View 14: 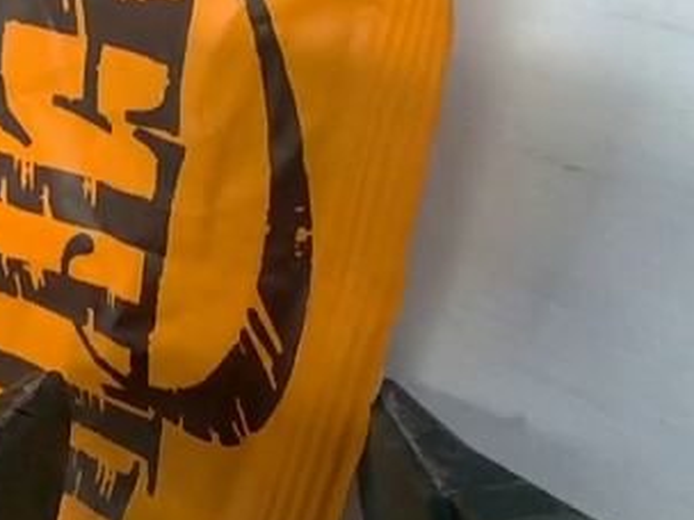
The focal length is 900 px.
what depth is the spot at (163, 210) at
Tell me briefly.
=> The depth of the spot at (163, 210) is 13.0 centimeters.
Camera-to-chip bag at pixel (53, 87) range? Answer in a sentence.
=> Seen from the camera, the chip bag at pixel (53, 87) lies at a depth of 13.2 centimeters.
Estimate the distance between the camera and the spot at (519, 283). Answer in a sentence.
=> The spot at (519, 283) lies at roughly 14.2 centimeters from the camera.
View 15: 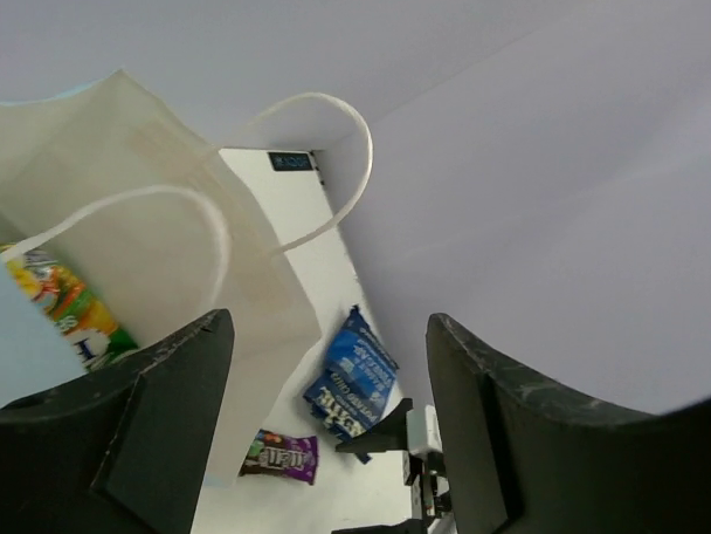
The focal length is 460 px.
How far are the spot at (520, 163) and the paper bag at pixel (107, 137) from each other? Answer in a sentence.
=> The actual distance between the spot at (520, 163) and the paper bag at pixel (107, 137) is close to 59.5 centimeters.
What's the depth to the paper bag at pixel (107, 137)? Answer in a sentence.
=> From where the picture was taken, the paper bag at pixel (107, 137) is about 28.3 centimeters away.
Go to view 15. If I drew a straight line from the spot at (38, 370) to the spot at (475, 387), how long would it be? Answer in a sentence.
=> The spot at (475, 387) lies at a distance from the spot at (38, 370) of about 18.4 centimeters.
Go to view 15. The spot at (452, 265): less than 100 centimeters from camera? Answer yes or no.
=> Yes.
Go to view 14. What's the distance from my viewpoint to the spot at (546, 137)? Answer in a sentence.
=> By my estimate, the spot at (546, 137) is 14.0 centimeters from the camera.
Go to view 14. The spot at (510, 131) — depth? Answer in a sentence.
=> Along the camera's viewing axis, the spot at (510, 131) is 14.2 centimeters out.
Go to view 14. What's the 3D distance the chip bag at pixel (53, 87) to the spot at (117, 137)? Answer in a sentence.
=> The vector from the chip bag at pixel (53, 87) to the spot at (117, 137) has a length of 1.3 centimeters.
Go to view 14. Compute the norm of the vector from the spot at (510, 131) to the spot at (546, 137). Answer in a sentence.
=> Measured in 3D, the distance from the spot at (510, 131) to the spot at (546, 137) is 0.6 centimeters.
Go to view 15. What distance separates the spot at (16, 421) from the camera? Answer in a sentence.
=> The z-distance from the camera to the spot at (16, 421) is 5.6 centimeters.
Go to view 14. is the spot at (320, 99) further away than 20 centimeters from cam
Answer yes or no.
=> No.
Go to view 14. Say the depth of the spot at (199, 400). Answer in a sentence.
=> The distance from the camera to the spot at (199, 400) is 13.3 centimeters.
